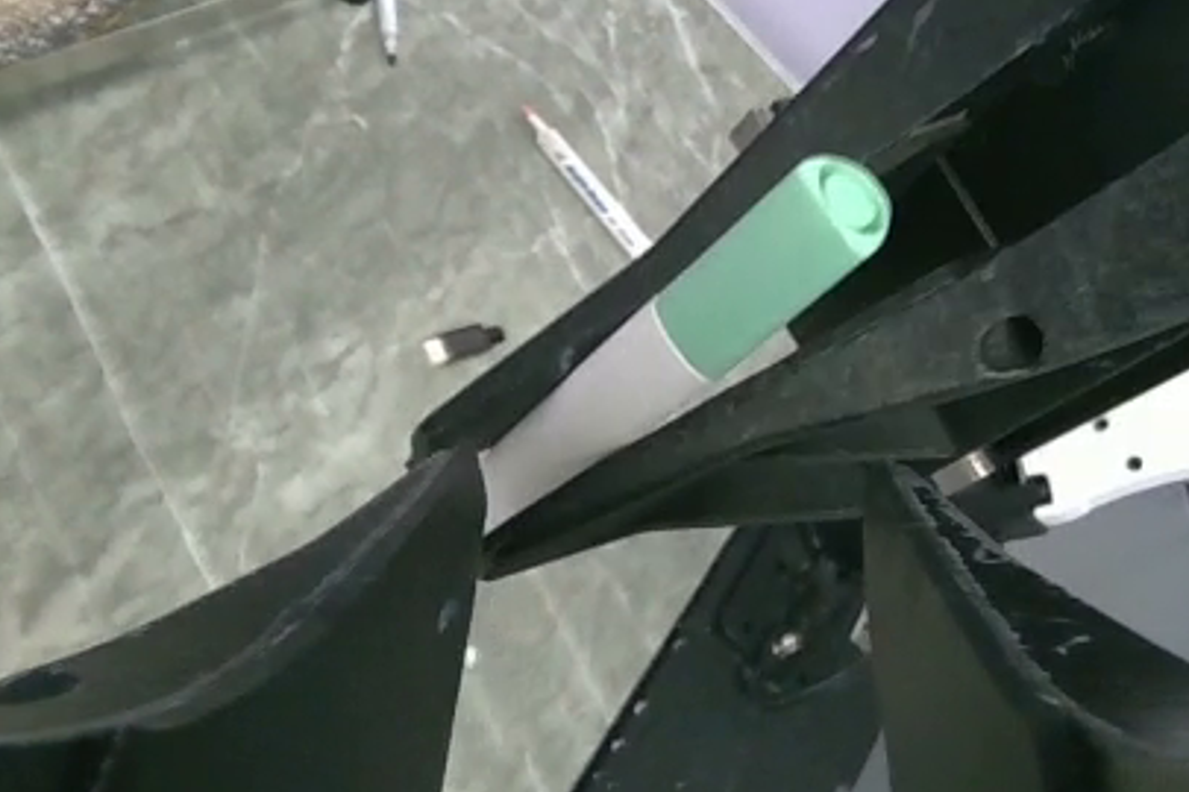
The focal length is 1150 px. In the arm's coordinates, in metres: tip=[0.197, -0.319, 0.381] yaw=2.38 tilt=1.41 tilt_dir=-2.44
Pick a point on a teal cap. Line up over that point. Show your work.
Teal cap: pixel (814, 230)
Spot straight below the gripper: (664, 490)
Error right in the picture ≈ -0.007 m (as if seen from straight overhead; perspective puts the point's pixel right of the landing spot)
Error up in the picture ≈ 0.014 m
Picture right, in the arm's axes = (cos(yaw), sin(yaw)) = (cos(2.38), sin(2.38)) = (-0.724, 0.690)
Picture up, in the arm's axes = (-sin(yaw), cos(yaw)) = (-0.690, -0.724)
Move = error right × picture right + error up × picture up = -0.007 × (-0.724, 0.690) + 0.014 × (-0.690, -0.724) = (-0.005, -0.015) m
Target = tip + move = (0.197, -0.319) + (-0.005, -0.015) = (0.192, -0.334) m
Length of the move = √((-0.005)² + (-0.015)²) = 0.016 m
Lined up already (within 0.02 m)? 0.016 < 0.02, so yes
